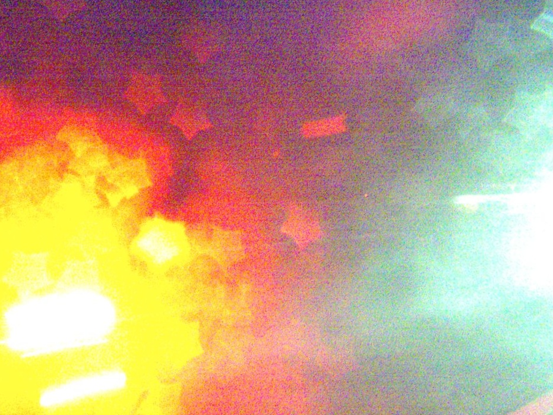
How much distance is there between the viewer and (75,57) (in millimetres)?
50718

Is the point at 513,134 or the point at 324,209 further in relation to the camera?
the point at 513,134

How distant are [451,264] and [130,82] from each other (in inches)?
943

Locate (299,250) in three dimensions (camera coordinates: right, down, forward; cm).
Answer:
(43, 81, 1188)

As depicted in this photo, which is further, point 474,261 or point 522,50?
point 522,50

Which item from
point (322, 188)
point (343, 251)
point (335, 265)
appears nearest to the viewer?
point (335, 265)

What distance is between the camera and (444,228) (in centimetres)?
1699

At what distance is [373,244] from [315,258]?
8.12ft

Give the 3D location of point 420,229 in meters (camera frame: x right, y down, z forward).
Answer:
(3.99, 0.58, 17.01)

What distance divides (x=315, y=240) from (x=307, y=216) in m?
10.6

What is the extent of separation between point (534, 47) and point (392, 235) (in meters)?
43.2

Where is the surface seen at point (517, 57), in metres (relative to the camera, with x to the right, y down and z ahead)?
(20.05, -12.16, 51.07)

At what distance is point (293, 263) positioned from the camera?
33.0ft

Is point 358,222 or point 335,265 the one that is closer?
point 335,265

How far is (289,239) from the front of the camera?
1351 cm

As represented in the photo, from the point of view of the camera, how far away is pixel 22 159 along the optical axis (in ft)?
8.66

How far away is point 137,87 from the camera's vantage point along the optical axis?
102 ft

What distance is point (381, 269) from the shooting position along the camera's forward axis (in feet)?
31.6

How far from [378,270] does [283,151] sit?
7.59 m

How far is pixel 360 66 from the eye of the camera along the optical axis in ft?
4.56

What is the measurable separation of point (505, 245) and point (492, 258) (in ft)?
7.57

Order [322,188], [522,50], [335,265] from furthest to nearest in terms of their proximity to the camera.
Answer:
[522,50], [322,188], [335,265]

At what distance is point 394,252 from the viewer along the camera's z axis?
11.7 metres
